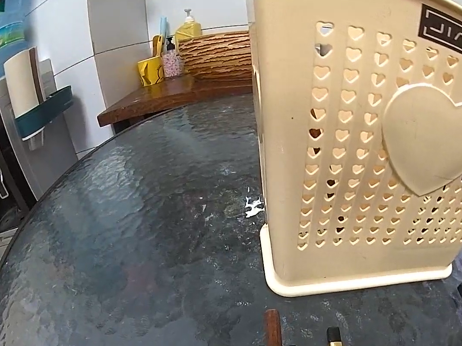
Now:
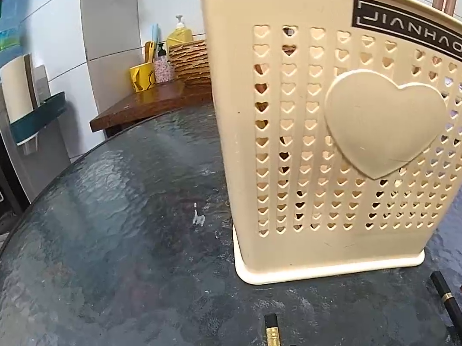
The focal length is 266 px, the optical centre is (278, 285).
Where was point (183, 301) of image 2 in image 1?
[210, 313]
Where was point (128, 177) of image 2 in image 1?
[141, 175]
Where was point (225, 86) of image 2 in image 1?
[278, 87]
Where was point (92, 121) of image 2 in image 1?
[99, 116]
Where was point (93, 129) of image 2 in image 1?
[101, 124]
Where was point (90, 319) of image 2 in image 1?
[108, 330]
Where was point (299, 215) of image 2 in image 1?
[339, 229]
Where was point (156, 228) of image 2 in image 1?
[175, 231]
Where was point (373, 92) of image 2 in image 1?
[431, 108]
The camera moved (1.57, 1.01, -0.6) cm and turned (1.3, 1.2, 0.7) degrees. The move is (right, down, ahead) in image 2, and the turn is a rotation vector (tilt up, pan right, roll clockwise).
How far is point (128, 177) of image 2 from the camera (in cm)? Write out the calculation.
Same point in image 1: (141, 175)
Lens distortion: too large to triangulate
Estimated depth ≈ 24.7 cm
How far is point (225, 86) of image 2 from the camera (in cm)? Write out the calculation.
Same point in image 1: (278, 87)
Lens distortion: too large to triangulate
Estimated depth ≈ 6.8 cm
